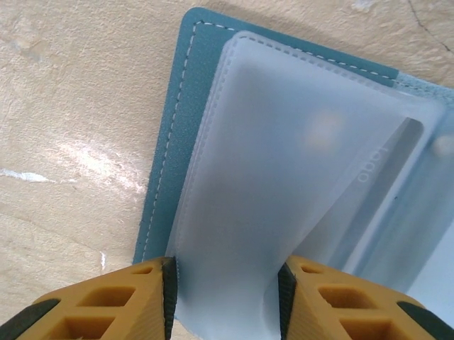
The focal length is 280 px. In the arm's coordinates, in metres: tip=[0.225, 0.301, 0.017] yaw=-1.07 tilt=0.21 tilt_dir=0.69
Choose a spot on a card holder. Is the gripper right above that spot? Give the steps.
Card holder: pixel (308, 146)
Going straight down, the gripper lands at: (227, 268)
Gap right in the picture: about 0.023 m
Gap up in the picture: about 0.042 m
Picture right, in the arm's axes = (cos(yaw), sin(yaw)) = (cos(-1.07), sin(-1.07)) = (0.480, -0.877)
Picture up, in the arm's axes = (-sin(yaw), cos(yaw)) = (0.877, 0.480)
Move = gap right * picture right + gap up * picture up = 0.023 * (0.480, -0.877) + 0.042 * (0.877, 0.480) = (0.048, 0.000) m
New position = tip + move = (0.225, 0.301) + (0.048, 0.000) = (0.273, 0.301) m
Length of the move = sqrt(0.048^2 + 0.000^2) = 0.048 m
Lined up (within 0.02 m)? 0.048 >= 0.02, so no
